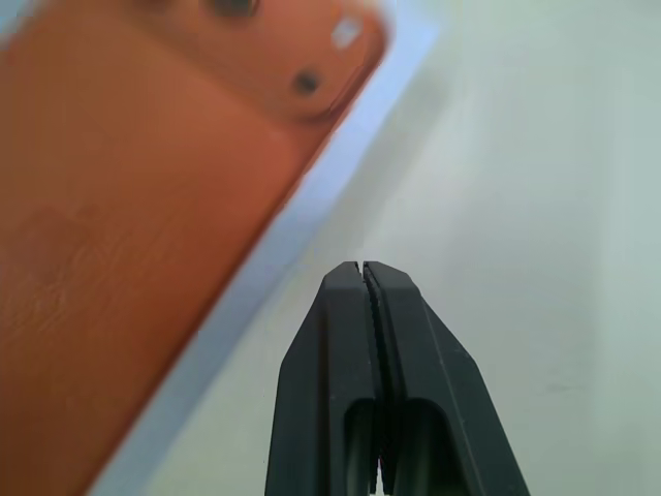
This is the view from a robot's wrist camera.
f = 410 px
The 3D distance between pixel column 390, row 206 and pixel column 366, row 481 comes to 8.2cm.
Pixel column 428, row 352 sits 6.5cm from the camera.
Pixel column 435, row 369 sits 6.3cm from the camera.
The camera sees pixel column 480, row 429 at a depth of 5.7cm.
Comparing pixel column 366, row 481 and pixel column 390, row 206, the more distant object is pixel column 390, row 206.
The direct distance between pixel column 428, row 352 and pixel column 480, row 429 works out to 1.3cm.
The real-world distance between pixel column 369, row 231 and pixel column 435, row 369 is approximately 6.3cm.
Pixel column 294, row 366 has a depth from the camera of 6.7cm.
